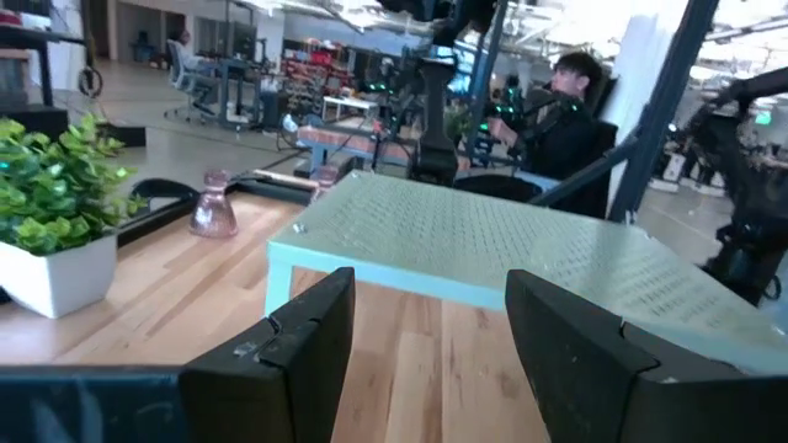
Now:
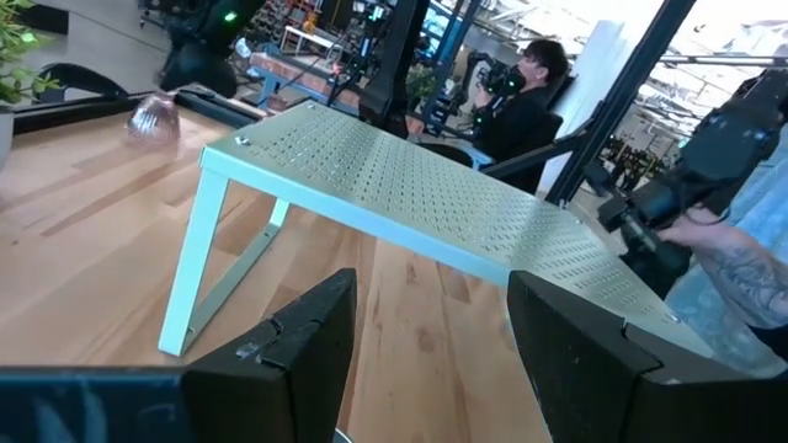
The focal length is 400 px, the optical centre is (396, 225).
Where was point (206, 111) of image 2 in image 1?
[265, 193]
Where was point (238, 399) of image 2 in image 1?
on the gripper
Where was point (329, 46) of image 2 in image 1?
[366, 106]
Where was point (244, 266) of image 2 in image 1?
hidden
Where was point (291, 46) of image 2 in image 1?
[332, 112]
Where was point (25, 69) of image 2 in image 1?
[120, 196]
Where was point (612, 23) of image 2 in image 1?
[645, 17]
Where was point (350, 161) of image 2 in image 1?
[399, 225]
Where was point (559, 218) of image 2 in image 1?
[625, 237]
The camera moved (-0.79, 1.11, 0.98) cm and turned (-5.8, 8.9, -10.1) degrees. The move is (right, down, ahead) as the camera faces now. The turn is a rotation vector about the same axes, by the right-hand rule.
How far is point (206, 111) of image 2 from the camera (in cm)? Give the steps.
Match in image 1: (265, 193)
Lens distortion: small
Without the rotation = (265, 193) rotated by (5.8, -8.9, 10.1) degrees = (201, 118)
Disparity in y = 118 − 111 = 7 px, too small to triangulate
Depth by eye ≈ 74.0 cm
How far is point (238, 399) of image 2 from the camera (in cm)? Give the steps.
Match in image 1: it moves with the camera, so can't triangulate
Depth by eye ≈ 4.5 cm
